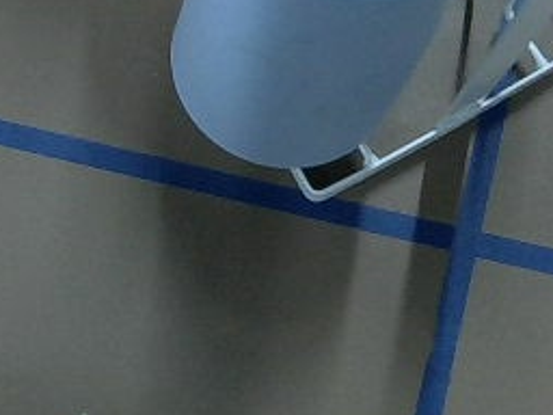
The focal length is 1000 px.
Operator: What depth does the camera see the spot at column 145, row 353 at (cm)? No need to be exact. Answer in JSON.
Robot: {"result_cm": 38}
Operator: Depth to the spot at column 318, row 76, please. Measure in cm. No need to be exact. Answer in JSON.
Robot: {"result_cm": 27}
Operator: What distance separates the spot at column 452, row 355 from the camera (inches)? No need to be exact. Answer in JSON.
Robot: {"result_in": 15}
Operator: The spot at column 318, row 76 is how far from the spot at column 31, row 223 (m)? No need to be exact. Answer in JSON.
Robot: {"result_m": 0.16}
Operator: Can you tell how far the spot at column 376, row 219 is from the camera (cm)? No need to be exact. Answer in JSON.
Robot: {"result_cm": 39}
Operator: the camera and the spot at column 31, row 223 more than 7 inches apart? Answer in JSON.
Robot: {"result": true}
